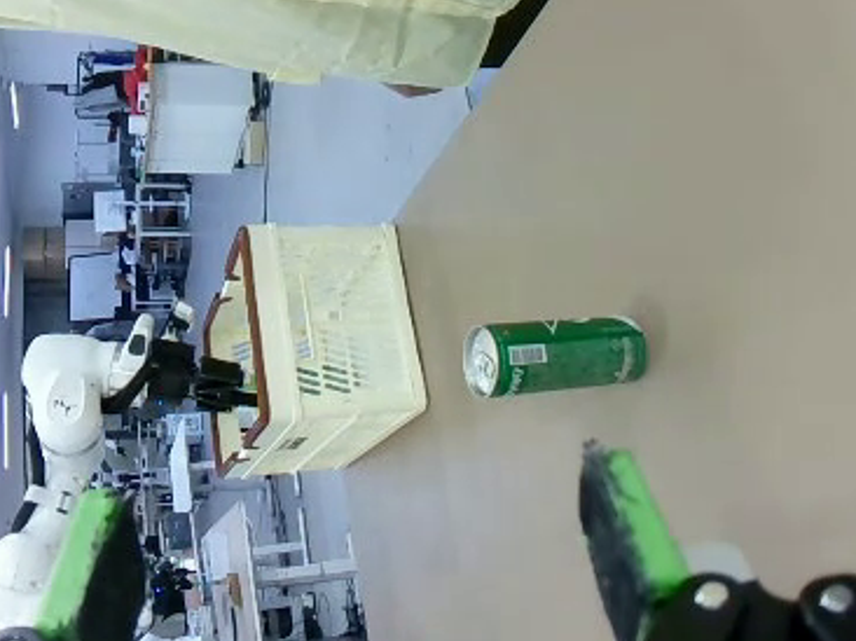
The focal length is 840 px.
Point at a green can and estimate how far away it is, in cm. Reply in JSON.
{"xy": [513, 359], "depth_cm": 56.8}
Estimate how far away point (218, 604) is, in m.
3.57
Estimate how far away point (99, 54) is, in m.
5.15
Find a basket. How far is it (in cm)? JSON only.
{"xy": [309, 316], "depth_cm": 99.6}
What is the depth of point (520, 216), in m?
0.79
